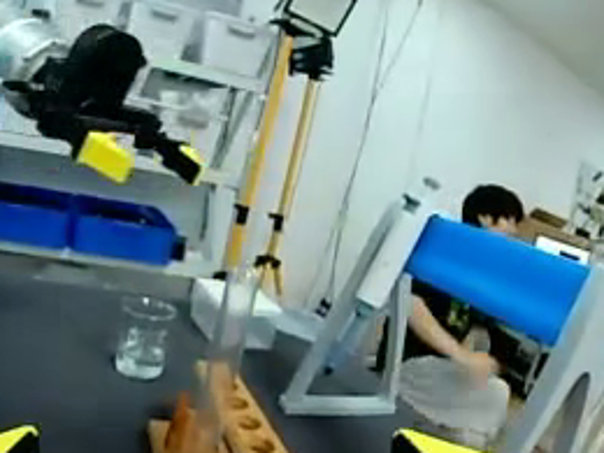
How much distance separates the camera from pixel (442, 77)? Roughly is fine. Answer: I'd say 3.1 m.
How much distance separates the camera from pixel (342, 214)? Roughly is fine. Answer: I'd say 2.9 m.
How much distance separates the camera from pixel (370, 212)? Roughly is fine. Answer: I'd say 3.0 m.
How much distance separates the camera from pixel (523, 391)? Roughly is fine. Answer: I'd say 3.1 m.
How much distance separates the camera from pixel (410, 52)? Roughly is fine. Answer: I'd say 3.0 m.
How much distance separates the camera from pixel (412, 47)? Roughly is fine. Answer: I'd say 3.0 m.
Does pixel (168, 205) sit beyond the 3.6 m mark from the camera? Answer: No.
